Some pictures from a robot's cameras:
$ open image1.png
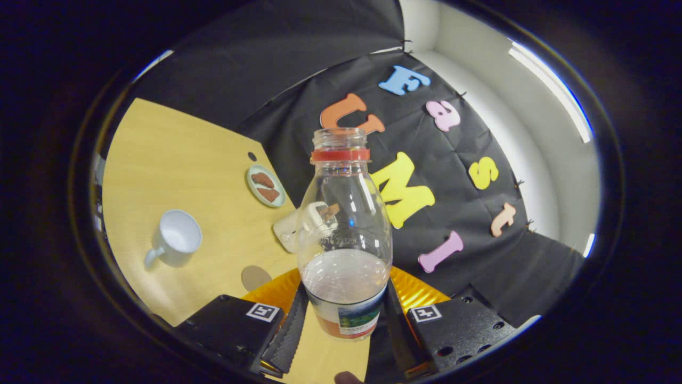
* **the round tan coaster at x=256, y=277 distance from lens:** 367 millimetres
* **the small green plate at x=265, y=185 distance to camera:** 677 millimetres
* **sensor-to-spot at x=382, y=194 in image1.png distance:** 871 millimetres
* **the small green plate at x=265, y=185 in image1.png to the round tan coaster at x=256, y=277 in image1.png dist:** 443 millimetres
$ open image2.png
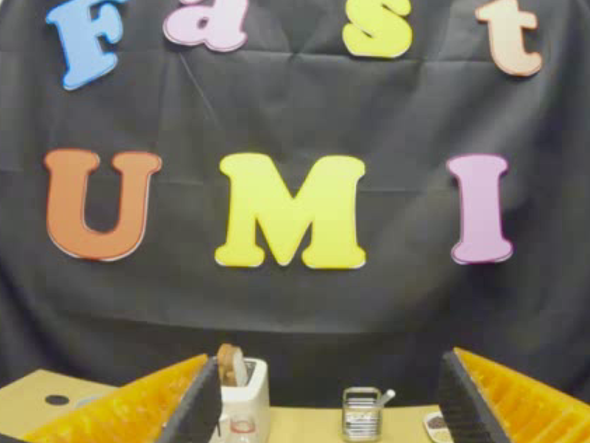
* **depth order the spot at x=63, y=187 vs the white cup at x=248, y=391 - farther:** The spot at x=63, y=187
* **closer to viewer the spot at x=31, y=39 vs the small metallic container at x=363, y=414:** The small metallic container at x=363, y=414
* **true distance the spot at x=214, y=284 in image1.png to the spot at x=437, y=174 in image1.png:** 1061 millimetres
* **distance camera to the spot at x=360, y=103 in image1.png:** 904 millimetres
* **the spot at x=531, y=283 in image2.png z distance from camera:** 1034 millimetres
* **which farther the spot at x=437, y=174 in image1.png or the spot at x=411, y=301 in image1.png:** The spot at x=437, y=174 in image1.png
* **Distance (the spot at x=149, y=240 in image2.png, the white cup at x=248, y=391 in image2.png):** 543 millimetres
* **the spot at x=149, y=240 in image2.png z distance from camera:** 1103 millimetres
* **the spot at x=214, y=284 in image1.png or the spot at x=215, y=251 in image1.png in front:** The spot at x=214, y=284 in image1.png
